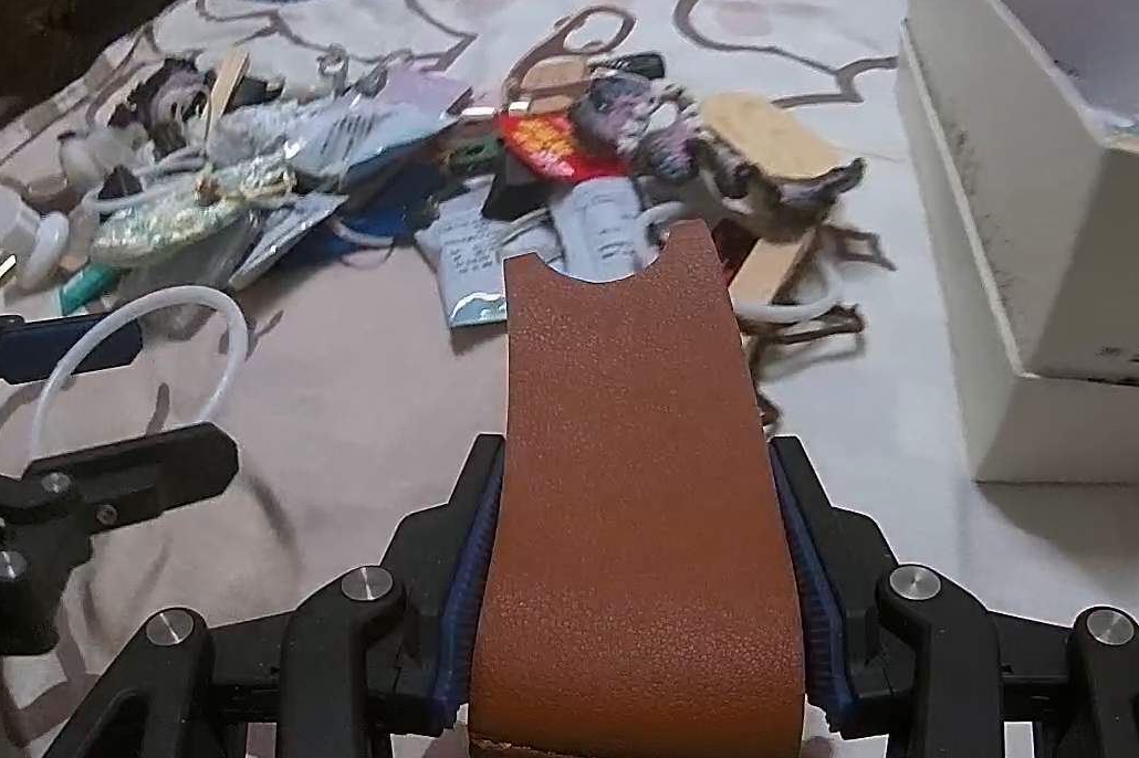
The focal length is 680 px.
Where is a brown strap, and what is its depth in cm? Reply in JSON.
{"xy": [635, 494], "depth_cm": 10.0}
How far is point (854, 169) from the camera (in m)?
0.26
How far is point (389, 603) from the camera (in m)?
0.07
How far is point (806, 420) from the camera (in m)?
0.21
